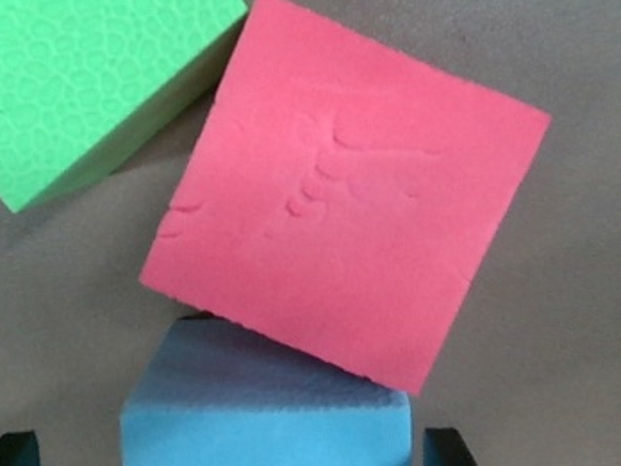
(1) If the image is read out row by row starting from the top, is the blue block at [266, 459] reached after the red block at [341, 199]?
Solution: Yes.
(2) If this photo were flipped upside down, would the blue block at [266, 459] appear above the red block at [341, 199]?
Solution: Yes.
